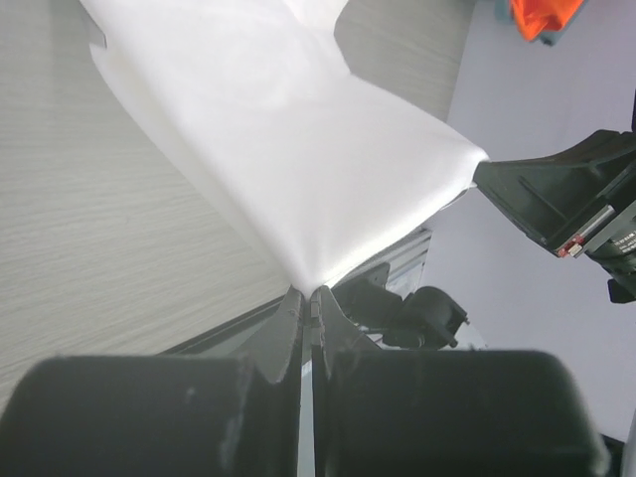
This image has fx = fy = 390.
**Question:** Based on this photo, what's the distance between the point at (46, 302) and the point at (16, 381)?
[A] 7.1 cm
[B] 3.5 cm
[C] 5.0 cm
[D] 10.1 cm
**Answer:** [C] 5.0 cm

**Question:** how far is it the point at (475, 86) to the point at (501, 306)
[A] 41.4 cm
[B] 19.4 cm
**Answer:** [A] 41.4 cm

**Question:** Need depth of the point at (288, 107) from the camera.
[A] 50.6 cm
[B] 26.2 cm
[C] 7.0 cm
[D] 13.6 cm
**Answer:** [B] 26.2 cm

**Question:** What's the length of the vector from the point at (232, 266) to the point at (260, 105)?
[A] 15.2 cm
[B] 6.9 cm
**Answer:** [A] 15.2 cm

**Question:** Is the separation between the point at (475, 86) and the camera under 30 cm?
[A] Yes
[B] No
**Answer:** [B] No

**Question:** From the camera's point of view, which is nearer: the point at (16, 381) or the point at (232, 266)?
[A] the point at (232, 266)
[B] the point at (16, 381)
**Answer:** [B] the point at (16, 381)

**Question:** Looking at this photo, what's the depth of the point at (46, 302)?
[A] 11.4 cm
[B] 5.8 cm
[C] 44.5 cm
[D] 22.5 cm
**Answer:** [D] 22.5 cm

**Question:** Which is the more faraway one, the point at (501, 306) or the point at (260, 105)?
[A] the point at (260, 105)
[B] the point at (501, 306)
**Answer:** [B] the point at (501, 306)

